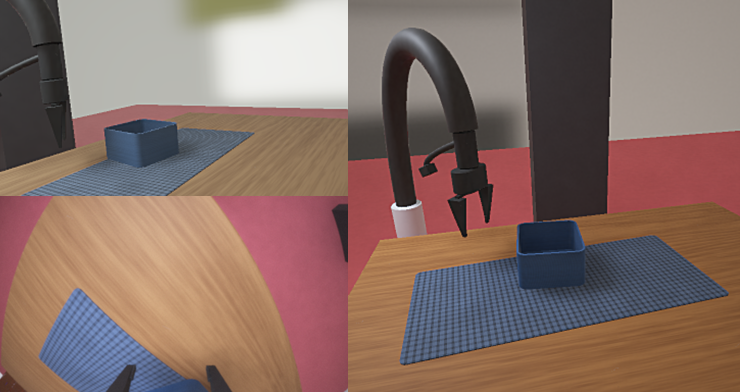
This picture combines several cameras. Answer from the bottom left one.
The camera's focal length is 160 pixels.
Q: Pick the nearer of the point at (x=290, y=293) and the point at (x=133, y=318).
A: The point at (x=133, y=318)
Q: Let me know the depth of the point at (x=87, y=257). I need it in inches.
A: 6.8 inches
Q: What's the distance to the point at (x=343, y=355) from the camera position, in inches?
A: 44.8 inches
Q: What distance is the point at (x=115, y=281) from the camera at, in inches?
A: 7.2 inches
Q: What's the straight distance from the point at (x=133, y=318) over to the point at (x=290, y=293), in inches?
A: 42.0 inches
Q: How far back from the lens is the point at (x=277, y=239), in inches?
A: 29.5 inches
Q: If you measured straight from the point at (x=115, y=281) to the point at (x=87, y=257) with a ruler, what would you get, in inches?
A: 1.9 inches
Q: Estimate the distance from the camera to the point at (x=126, y=296). I need it in inches.
A: 7.5 inches
